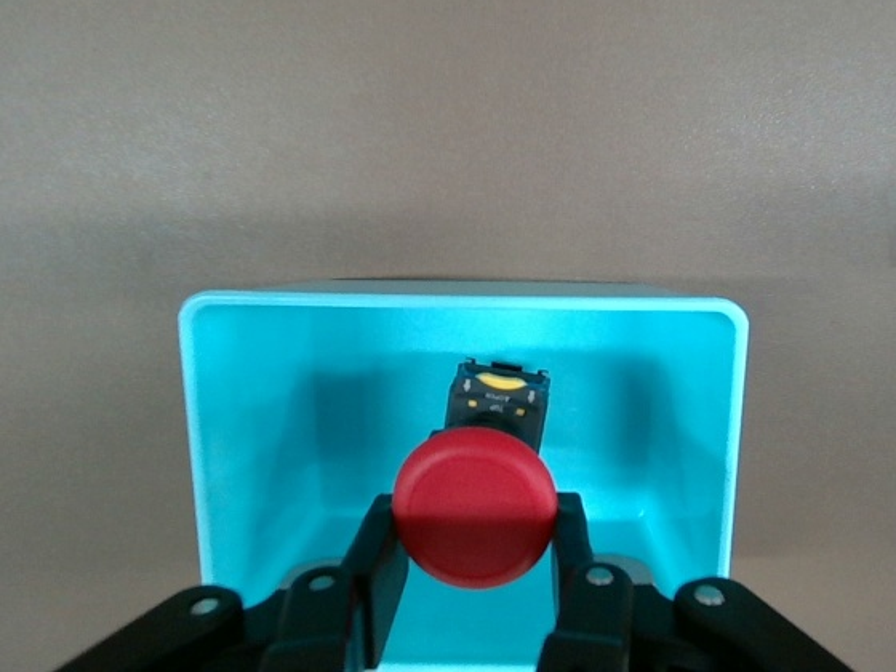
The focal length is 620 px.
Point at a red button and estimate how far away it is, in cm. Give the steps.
Pixel: (474, 504)
Edge pixels: (394, 508), (556, 508)
Apparent size = 556 - 394 = 162 px
Real size: about 3.7 cm
Depth = focal length * real size / apparent size = 620 * 3.7 / 162 = 14.2 cm
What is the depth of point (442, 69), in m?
0.211
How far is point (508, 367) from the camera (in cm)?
20.8
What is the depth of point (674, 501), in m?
0.206
